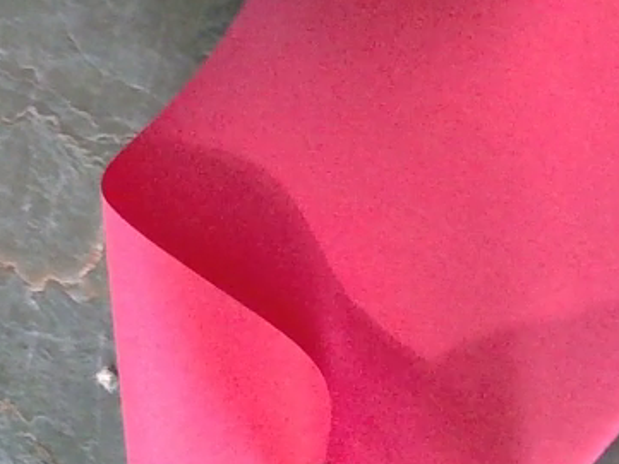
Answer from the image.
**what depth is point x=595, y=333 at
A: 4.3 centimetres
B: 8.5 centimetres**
B

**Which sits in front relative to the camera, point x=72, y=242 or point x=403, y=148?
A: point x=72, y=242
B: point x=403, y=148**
B

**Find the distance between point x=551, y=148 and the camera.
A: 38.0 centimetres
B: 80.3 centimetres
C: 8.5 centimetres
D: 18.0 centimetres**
C

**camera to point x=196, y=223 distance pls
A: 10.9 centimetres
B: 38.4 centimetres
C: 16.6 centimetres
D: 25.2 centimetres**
A

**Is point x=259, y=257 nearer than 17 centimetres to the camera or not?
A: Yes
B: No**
A

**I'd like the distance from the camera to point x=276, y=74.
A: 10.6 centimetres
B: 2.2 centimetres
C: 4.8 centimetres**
A

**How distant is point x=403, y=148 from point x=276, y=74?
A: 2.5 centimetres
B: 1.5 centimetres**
A

